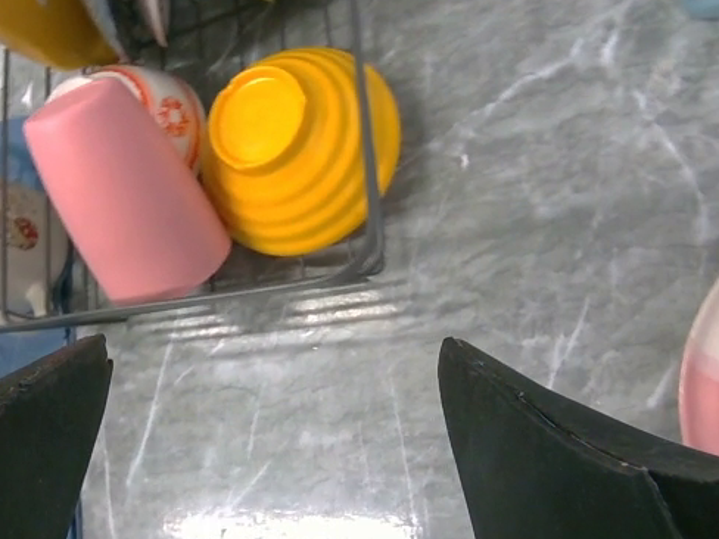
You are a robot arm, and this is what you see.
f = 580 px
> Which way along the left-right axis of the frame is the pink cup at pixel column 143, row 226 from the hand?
Left
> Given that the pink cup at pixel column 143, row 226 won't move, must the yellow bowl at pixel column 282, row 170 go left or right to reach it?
Left
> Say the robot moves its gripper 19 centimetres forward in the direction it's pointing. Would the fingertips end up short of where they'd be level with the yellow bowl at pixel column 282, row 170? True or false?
False
